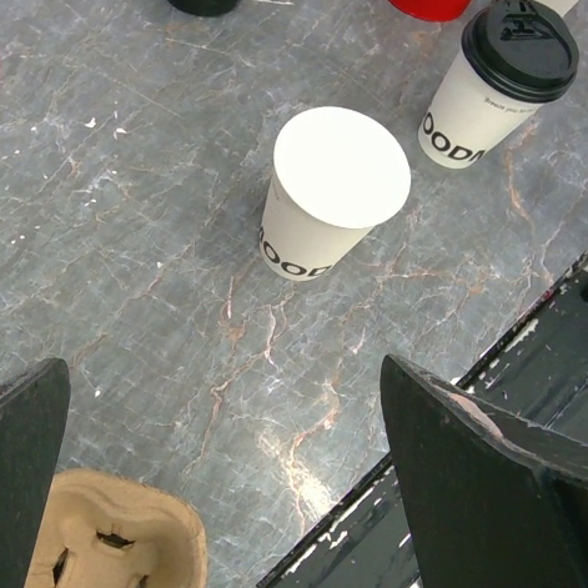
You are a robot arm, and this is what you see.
**Question:** What forward distance along the approach axis separates the fingertips from the black lid at (519,46)? Measure in cm.
**Answer:** 31.0 cm

**Question:** Say whether the arm needs to shift left or right to align with the black lid at (519,46).
**Answer:** right

